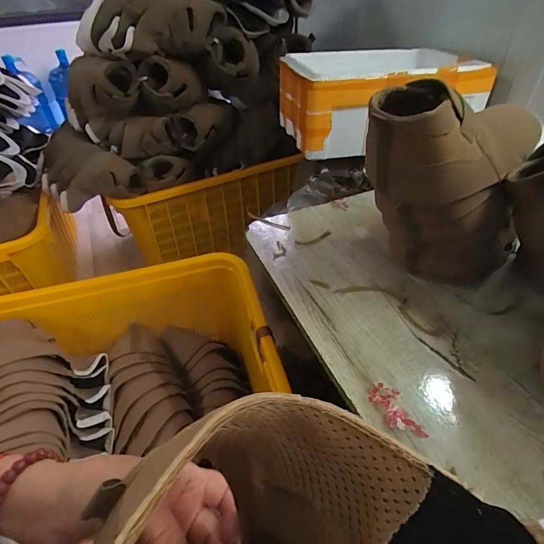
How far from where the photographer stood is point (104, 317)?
0.851 m

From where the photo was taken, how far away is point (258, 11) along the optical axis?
0.897m

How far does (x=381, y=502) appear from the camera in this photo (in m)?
0.161

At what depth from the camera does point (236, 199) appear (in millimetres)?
1264

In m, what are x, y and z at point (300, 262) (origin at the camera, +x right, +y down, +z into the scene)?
(0.046, -0.016, 0.598)

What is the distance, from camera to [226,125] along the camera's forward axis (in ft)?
3.485

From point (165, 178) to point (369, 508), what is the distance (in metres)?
1.062

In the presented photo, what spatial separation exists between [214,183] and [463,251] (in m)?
0.852

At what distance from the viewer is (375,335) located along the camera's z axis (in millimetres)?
487

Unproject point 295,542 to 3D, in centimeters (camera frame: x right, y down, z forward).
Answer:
(1.2, 14.6, 19.5)

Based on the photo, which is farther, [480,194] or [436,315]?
[436,315]

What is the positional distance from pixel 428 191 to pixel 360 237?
0.224 meters

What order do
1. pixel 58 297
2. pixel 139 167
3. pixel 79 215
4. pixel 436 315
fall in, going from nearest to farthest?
pixel 436 315, pixel 58 297, pixel 139 167, pixel 79 215

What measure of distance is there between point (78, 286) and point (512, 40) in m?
1.064

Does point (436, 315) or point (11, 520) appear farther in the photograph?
point (436, 315)

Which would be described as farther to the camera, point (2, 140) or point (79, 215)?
point (79, 215)

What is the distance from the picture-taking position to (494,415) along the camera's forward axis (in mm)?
405

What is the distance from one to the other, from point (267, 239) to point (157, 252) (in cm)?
74.8

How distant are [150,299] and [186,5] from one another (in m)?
0.685

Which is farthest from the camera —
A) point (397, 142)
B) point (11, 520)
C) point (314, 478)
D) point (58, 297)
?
point (58, 297)

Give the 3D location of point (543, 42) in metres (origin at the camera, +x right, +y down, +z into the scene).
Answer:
(0.537, -0.454, 0.713)

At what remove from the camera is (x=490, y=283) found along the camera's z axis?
57.8 cm

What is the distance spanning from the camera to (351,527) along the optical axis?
0.564 ft
